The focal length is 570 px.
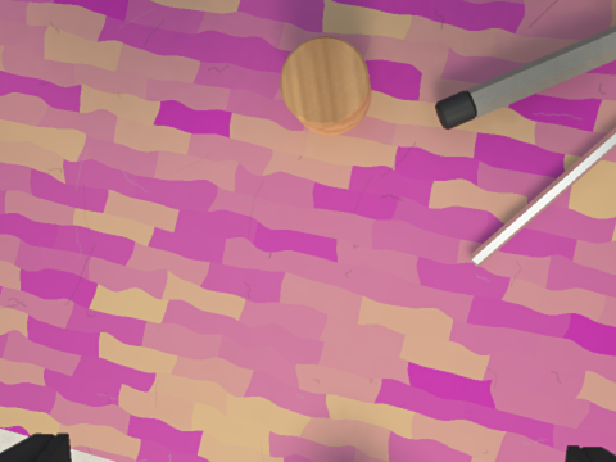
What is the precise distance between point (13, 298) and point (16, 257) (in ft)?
0.051

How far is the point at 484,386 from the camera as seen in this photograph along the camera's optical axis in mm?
193

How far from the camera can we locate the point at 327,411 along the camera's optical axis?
201 millimetres

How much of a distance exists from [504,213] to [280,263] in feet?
0.256

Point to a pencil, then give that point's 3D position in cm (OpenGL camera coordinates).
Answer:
(575,59), at (8.3, 5.3, -17.8)

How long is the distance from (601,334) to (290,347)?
0.339 ft

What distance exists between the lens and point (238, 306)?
205 millimetres

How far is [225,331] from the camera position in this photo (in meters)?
0.206

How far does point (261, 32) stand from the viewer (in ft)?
0.662

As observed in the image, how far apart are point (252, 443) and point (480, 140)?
0.433ft

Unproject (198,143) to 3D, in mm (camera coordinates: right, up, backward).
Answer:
(-39, 31, -206)

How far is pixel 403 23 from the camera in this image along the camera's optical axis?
0.638ft

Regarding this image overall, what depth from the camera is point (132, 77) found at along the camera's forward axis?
209 millimetres

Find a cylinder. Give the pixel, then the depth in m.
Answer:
(326, 85), 0.177 m

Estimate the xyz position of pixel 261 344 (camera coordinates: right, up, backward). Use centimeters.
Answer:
(-1.7, -4.0, -20.4)

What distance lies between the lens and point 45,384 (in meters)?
0.217
